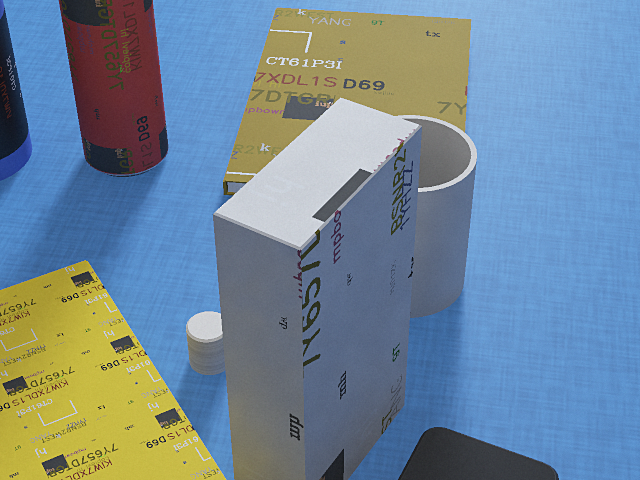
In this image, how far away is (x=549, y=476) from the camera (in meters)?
0.549

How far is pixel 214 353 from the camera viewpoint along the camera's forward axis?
0.598 m

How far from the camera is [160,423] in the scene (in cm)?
56.6

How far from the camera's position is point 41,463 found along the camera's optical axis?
0.548m

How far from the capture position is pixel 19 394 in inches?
22.84

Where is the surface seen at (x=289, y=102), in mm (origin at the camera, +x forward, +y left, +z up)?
(779, 20, 91)

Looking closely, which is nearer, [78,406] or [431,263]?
[78,406]

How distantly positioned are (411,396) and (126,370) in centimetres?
14.4

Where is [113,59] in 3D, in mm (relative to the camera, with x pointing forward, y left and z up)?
(677, 118, 103)

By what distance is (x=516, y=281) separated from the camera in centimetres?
66.2

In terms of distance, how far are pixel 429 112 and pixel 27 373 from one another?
319 mm

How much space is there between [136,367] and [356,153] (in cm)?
19.3

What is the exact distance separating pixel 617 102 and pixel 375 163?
38.6 cm

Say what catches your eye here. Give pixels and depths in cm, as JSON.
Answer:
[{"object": "box", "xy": [319, 295], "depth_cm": 45.1}]

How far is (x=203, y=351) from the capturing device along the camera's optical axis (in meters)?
0.596

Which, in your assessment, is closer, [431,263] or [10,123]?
[431,263]

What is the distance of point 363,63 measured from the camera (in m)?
0.814
